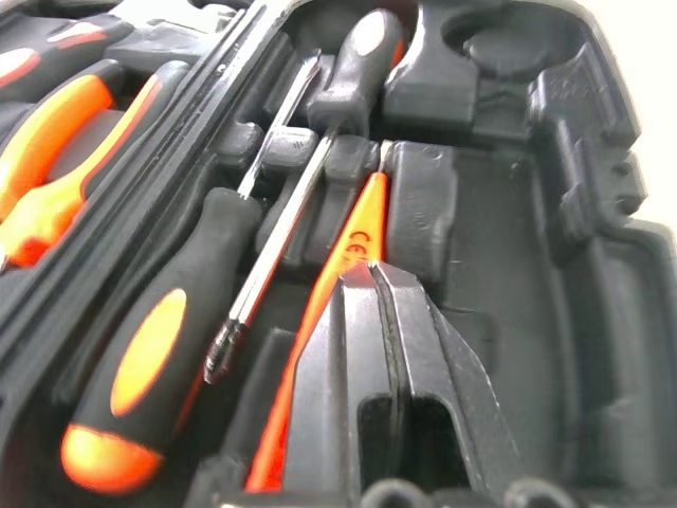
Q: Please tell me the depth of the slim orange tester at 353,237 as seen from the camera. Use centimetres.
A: Looks like 11.9 cm.
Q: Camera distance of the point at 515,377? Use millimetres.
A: The camera is 107 mm from the point at 515,377.
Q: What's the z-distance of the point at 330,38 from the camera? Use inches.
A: 8.0 in from the camera.
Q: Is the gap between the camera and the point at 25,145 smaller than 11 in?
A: yes
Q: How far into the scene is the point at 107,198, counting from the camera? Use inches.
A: The point at 107,198 sits about 4.8 in away.
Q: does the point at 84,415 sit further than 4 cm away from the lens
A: yes
